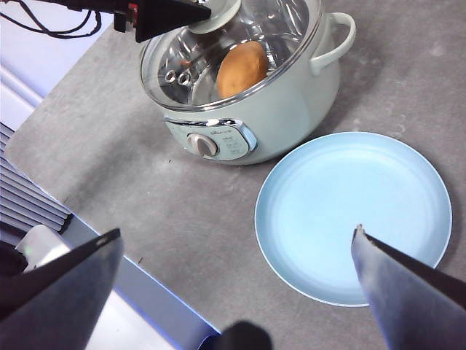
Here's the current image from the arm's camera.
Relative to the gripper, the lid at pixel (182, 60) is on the left.
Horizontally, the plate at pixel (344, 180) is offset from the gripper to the right.
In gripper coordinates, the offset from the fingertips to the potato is 0.7 cm to the right, 4.8 cm up and 31.8 cm forward.
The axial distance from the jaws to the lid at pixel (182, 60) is 37.5 cm.
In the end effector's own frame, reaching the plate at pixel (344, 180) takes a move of 12.6 cm to the right, 7.7 cm down and 24.7 cm forward.
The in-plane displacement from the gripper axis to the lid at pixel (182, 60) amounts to 7.8 cm to the left and 5.4 cm up.
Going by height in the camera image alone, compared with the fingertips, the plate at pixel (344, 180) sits higher.
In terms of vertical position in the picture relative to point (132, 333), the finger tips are further up.
